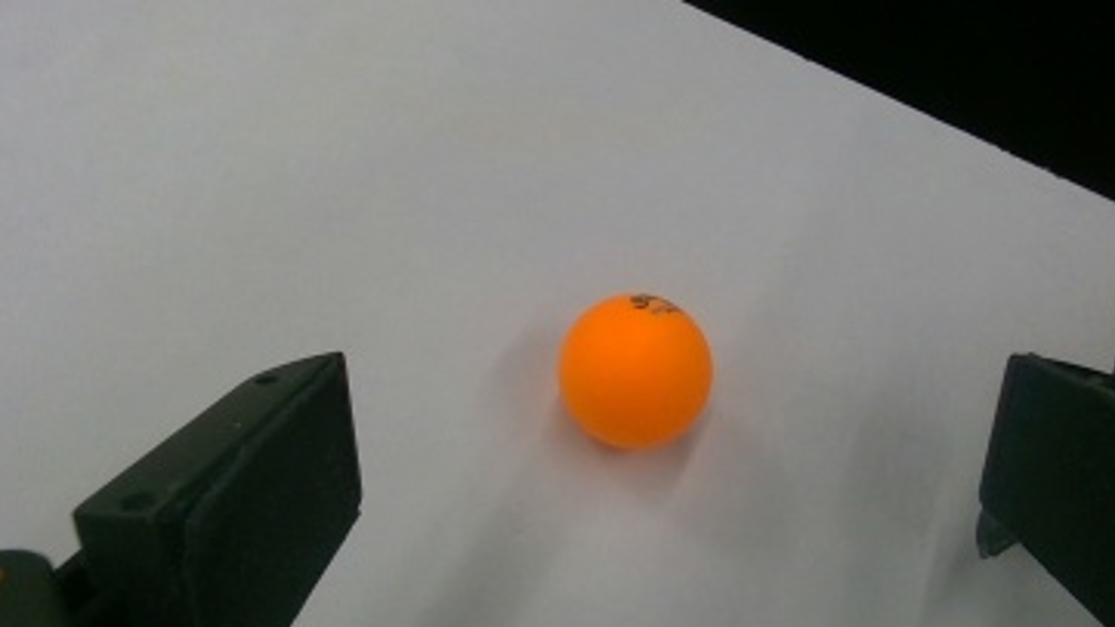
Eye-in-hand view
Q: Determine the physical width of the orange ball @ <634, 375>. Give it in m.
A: ~0.039 meters
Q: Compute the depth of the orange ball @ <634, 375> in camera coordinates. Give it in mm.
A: ~161 millimeters
